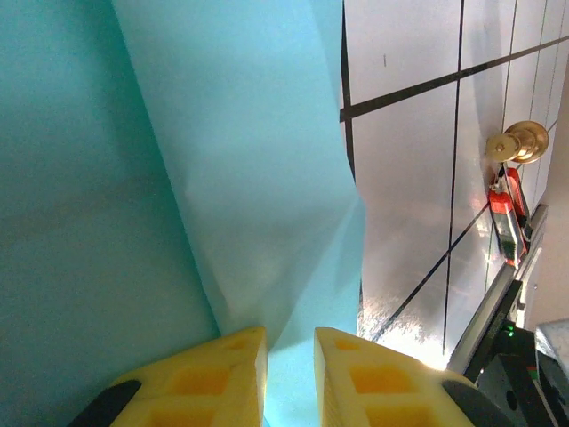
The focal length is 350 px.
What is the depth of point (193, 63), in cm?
6.9
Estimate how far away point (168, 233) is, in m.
0.07
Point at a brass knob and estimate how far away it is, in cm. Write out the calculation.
Position in the image: (524, 141)
Endpoints: (516, 123), (516, 162)
Size in the image = 162 - 123 = 39 px
True size ≈ 2.7 cm
Distance from the camera = focal length * true size / size in the image = 350 * 2.7 / 39 = 24.2 cm
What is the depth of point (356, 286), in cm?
13.1
